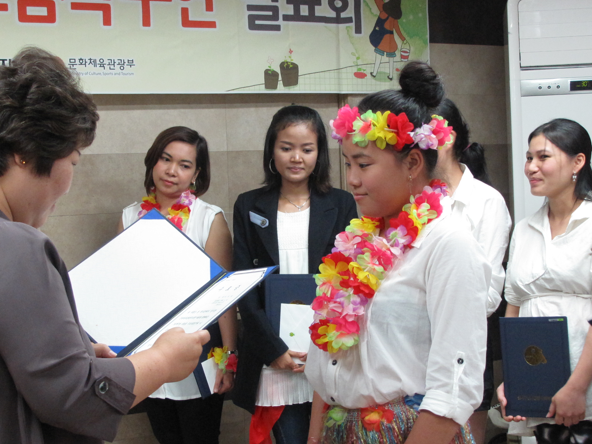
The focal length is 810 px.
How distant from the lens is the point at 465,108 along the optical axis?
4234 millimetres

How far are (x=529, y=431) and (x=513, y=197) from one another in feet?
5.30

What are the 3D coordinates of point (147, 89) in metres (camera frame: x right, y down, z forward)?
(-0.62, -0.55, 3.39)

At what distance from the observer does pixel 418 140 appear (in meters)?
1.56

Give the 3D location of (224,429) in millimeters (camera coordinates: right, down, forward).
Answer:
(-320, 932, 3596)

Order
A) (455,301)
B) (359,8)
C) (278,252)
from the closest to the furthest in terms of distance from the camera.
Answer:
(455,301) < (278,252) < (359,8)

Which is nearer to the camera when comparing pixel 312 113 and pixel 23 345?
pixel 23 345

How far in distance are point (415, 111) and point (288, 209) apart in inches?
56.3

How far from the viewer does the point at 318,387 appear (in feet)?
5.50

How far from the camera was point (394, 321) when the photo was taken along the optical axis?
153 centimetres

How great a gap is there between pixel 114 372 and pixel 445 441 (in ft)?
2.02

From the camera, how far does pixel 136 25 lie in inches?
132

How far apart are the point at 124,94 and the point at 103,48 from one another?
20 cm

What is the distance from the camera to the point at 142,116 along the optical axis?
136 inches

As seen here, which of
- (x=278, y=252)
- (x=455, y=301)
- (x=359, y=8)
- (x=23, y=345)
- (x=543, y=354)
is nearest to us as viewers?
(x=23, y=345)

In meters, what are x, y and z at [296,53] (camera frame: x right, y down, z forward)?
(0.00, -0.76, 3.68)

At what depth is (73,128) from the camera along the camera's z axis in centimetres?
131

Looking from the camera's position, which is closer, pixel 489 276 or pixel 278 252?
pixel 489 276

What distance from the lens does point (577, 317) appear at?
8.04ft

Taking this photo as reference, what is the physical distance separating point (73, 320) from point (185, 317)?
0.30 meters

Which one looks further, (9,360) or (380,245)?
(380,245)

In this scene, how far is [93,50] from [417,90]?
6.61 ft

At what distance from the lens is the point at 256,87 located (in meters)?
3.61
